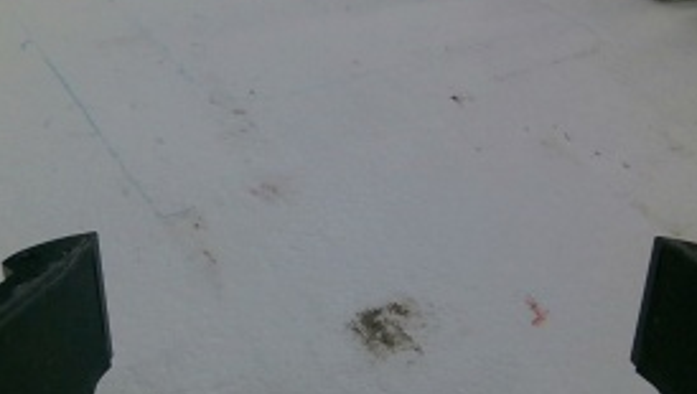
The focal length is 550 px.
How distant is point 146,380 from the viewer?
5.90 inches

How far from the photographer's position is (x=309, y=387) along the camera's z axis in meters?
0.157

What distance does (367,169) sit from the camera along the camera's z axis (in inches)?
9.42

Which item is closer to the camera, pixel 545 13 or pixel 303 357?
pixel 303 357

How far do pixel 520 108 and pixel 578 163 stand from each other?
4.8 centimetres

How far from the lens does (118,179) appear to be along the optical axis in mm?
208

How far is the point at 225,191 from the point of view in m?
0.213

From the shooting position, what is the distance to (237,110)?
25.6 cm

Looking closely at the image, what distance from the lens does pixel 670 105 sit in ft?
1.093

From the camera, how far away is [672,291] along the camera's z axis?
8.8 cm

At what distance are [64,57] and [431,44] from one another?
0.672ft

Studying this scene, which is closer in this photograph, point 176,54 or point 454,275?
point 454,275

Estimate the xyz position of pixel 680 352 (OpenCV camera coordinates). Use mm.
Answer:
(51, 24, 86)

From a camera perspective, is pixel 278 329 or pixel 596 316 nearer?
pixel 278 329

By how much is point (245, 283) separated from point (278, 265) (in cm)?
1.4

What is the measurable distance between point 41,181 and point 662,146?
0.964ft

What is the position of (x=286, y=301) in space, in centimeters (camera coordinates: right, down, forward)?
(-2.1, 3.4, 17.9)

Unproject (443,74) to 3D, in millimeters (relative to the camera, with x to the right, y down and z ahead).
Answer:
(53, -68, 316)

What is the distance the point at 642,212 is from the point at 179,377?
0.680 feet

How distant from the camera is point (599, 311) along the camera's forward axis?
20.0 cm

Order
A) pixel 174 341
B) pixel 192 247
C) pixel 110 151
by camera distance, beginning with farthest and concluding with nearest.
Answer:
pixel 110 151, pixel 192 247, pixel 174 341

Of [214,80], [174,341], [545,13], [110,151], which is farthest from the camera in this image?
[545,13]

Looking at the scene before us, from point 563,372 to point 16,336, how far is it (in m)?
0.163
